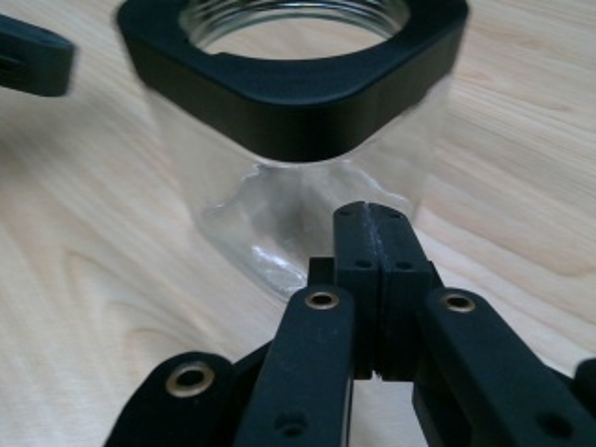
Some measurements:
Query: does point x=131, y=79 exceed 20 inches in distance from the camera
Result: no
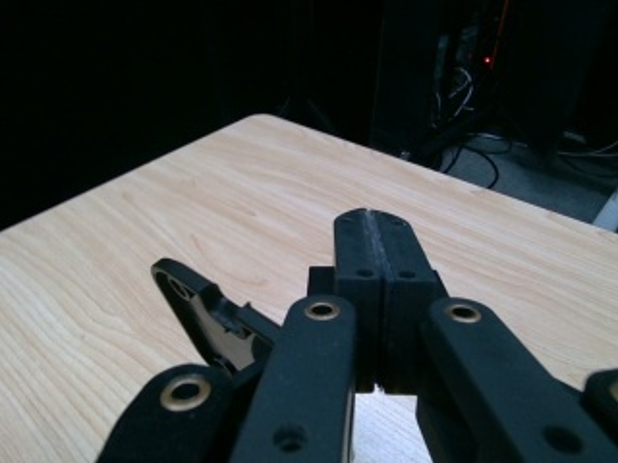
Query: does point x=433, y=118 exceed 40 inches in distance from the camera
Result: yes
